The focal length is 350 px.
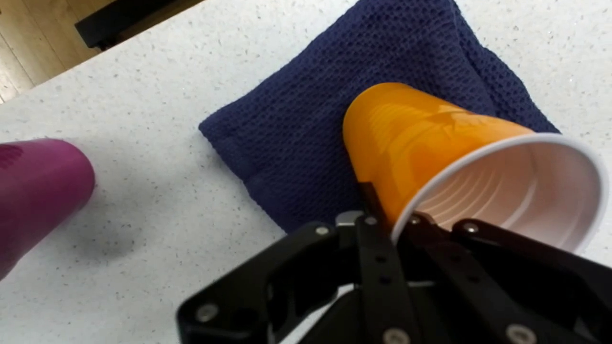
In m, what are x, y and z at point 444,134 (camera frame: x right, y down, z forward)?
(0.050, -0.014, 0.130)

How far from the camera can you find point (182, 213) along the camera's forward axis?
28.3 cm

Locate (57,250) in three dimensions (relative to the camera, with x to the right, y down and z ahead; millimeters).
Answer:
(-208, 65, 292)

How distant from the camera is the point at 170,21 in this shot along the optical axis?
0.805 feet

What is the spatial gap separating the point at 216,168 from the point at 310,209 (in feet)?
0.261

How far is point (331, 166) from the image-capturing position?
26.5 cm

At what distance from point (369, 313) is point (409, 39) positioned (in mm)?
216

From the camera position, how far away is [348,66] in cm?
25.0

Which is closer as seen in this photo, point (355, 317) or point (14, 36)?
point (355, 317)

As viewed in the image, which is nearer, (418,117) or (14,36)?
(418,117)

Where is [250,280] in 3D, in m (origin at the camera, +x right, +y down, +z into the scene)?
(-0.016, 0.030, 0.097)

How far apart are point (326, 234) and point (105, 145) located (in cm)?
22.3

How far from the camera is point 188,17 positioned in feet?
0.804

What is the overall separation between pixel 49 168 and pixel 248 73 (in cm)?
14.3

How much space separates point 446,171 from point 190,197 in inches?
8.54

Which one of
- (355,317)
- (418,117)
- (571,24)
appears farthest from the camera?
(571,24)

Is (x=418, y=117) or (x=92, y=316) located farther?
(x=92, y=316)

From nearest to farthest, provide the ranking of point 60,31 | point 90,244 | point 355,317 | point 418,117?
point 355,317, point 418,117, point 90,244, point 60,31

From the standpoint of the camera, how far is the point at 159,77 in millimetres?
255

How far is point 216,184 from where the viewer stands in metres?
0.277

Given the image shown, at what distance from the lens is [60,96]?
10.15 inches

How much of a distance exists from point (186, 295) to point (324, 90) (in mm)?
209

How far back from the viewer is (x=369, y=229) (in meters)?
0.123
